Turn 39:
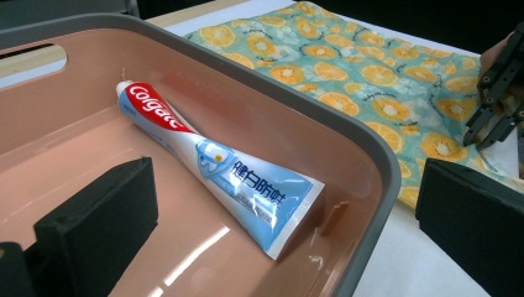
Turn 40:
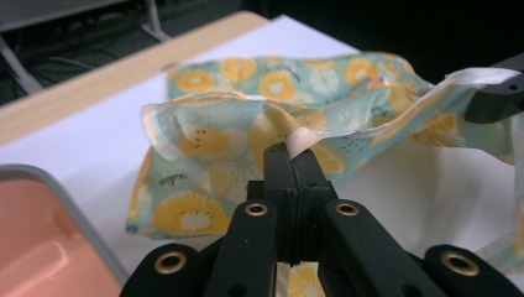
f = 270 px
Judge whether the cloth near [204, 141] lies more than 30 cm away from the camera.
no
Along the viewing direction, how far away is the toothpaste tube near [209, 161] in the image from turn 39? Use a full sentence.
The range from the camera to the toothpaste tube near [209, 161] in the image from turn 39 is 18.9 cm.
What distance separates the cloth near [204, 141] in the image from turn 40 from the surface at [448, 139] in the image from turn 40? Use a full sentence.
The cloth near [204, 141] in the image from turn 40 and the surface at [448, 139] in the image from turn 40 sit about 14.0 cm from each other.
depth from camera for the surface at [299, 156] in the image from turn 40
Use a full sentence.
The surface at [299, 156] in the image from turn 40 lies at roughly 10.6 cm from the camera.
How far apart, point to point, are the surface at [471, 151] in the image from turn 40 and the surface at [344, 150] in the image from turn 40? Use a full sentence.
The distance separating the surface at [471, 151] in the image from turn 40 and the surface at [344, 150] in the image from turn 40 is roughly 28.3 cm.
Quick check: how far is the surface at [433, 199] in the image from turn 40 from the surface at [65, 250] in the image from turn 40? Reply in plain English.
Straight-line distance, the surface at [433, 199] in the image from turn 40 to the surface at [65, 250] in the image from turn 40: 34.9 cm.
